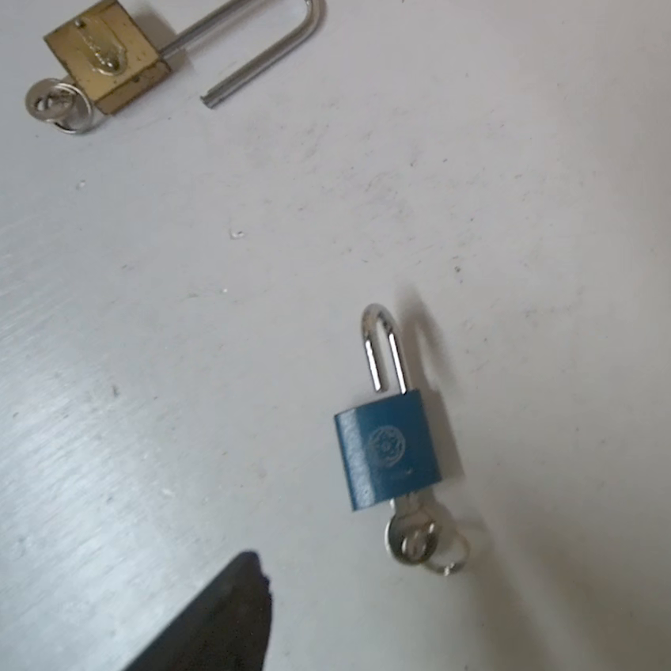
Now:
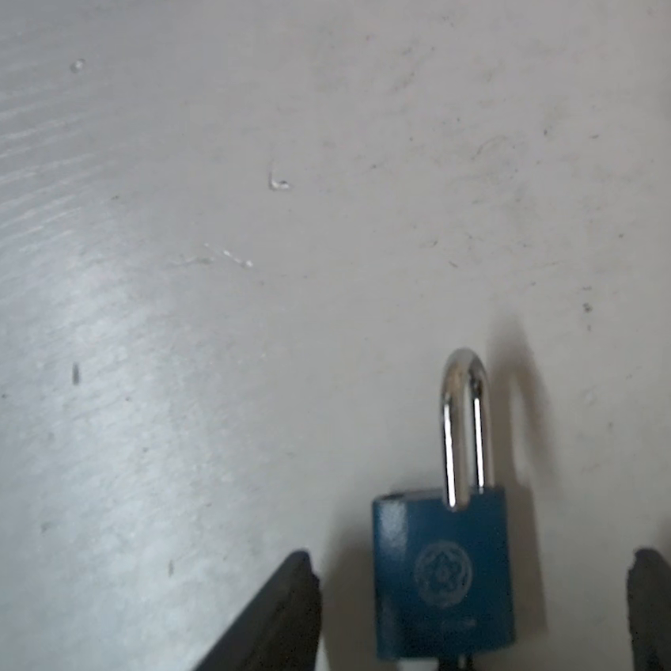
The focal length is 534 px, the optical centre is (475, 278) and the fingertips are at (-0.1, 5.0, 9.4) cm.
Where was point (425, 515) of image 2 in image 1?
[368, 414]
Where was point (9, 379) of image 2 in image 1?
[68, 403]
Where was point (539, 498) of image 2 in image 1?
[446, 396]
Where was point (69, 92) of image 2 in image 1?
[77, 204]
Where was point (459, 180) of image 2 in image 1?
[359, 206]
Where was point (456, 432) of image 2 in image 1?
[376, 353]
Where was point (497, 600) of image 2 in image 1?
[424, 455]
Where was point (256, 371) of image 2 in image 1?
[242, 359]
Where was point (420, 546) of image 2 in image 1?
[368, 432]
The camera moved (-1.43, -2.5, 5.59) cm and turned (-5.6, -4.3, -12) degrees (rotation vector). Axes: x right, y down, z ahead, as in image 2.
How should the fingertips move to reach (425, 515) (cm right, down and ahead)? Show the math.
Same point in image 1: (368, 414)
Lens distortion: small
Corrected for the turn = (368, 414) rotated by (5.6, 4.3, 12) degrees = (391, 338)
Shift in y = 338 − 515 = -177 px
Pixels from centre = 338 − 278 = 60 px
Depth = (focal length × move down − pixels from centre × move ahead) / shift = (534 × (-2.5) − 60 × 5.59) / (-177) = (-1335 − 335.4) / (-177) = -1670.4 / (-177) = 9.4 cm
Right of the camera ≈ -0.9 cm
Down from the camera ≈ 4.0 cm
From the fingertips = (right, down, depth) − fingertips = (-0.9, 4.0, 9.4) − (-0.1, 5.0, 9.4) = (-0.8, -1.0, 0.0) cm
Between the fingers? maybe
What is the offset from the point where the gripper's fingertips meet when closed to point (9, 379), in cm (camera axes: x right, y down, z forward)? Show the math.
Same point in image 1: (68, 403)
Lens distortion: small
Corrected for the turn = (68, 403) rotated by (5.6, 4.3, 12) degrees = (121, 267)
Shift in x = 121 − 9 = 112 px
Pixels from centre = 121 − 475 = -354 px
Depth = (focal length × move right − pixels from centre × move ahead) / shift = (534 × (-1.43) − (-354) × 5.59) / 112 = (-763.62 − (-1978.86)) / 112 = 1215.24 / 112 = 10.9 cm
Right of the camera ≈ -9.6 cm
Down from the camera ≈ 1.9 cm
From the fingertips = (right, down, depth) − fingertips = (-9.6, 1.9, 10.9) − (-0.1, 5.0, 9.4) = (-9.5, -3.1, 1.5) cm
Between the fingers? no
